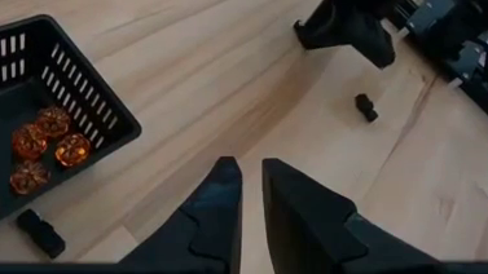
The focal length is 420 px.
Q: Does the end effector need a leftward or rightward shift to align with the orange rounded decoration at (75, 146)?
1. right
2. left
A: 2.
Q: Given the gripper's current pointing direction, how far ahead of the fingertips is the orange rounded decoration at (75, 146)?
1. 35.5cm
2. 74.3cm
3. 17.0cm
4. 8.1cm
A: 3.
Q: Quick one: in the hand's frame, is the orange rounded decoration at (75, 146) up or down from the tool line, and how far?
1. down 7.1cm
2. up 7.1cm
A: 1.
